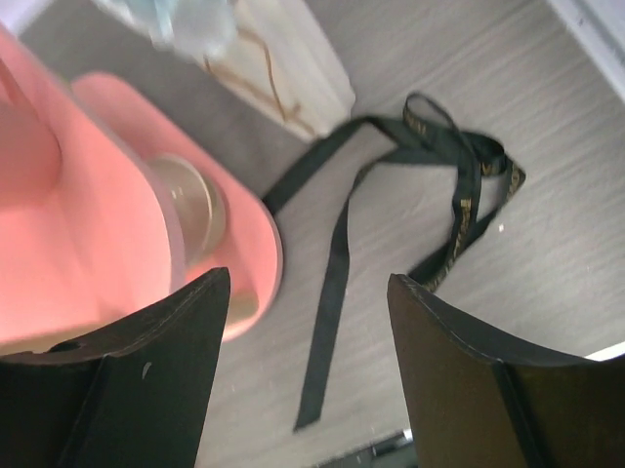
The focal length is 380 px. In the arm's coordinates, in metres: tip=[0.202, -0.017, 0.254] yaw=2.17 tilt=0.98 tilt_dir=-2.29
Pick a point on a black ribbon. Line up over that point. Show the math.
Black ribbon: at (426, 141)
Going straight down, the gripper lands at: (395, 265)
Offset right in the picture: about 0.031 m
Offset up in the picture: about 0.118 m
Picture right, in the arm's axes = (cos(yaw), sin(yaw)) = (cos(2.17), sin(2.17)) = (-0.564, 0.826)
Picture up, in the arm's axes = (-sin(yaw), cos(yaw)) = (-0.826, -0.564)
Move = offset right * picture right + offset up * picture up = 0.031 * (-0.564, 0.826) + 0.118 * (-0.826, -0.564) = (-0.115, -0.041) m
Target = tip + move = (0.202, -0.017) + (-0.115, -0.041) = (0.087, -0.058) m
Length of the move = sqrt((-0.115)^2 + (-0.041)^2) = 0.122 m
Lined up before the move (within 0.02 m)? 0.122 >= 0.02, so no
